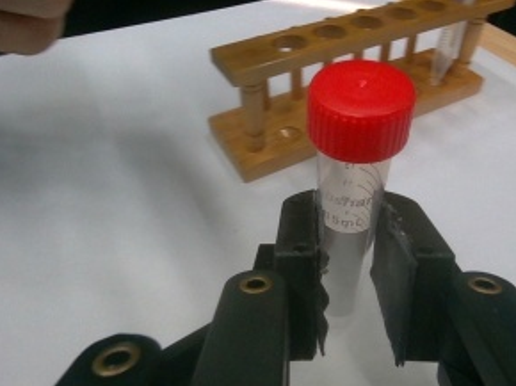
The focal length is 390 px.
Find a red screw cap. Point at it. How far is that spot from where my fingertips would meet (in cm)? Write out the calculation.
Where the fingertips would meet: pixel (339, 226), depth ≈ 11.2 cm
Red screw cap: pixel (360, 96), depth ≈ 5.8 cm
Forward = object depth − fingertip depth = 5.8 − 11.2 = -5.4 cm
Right of the fingertips ≈ -0.1 cm
Down from the fingertips ≈ -2.3 cm
Distance = √(forward² + right² + down²) = √((-5.4)² + (-0.1)² + (-2.3)²) = 5.9 cm
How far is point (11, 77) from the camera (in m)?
0.36
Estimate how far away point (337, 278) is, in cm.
9.8
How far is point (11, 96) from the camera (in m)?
0.34
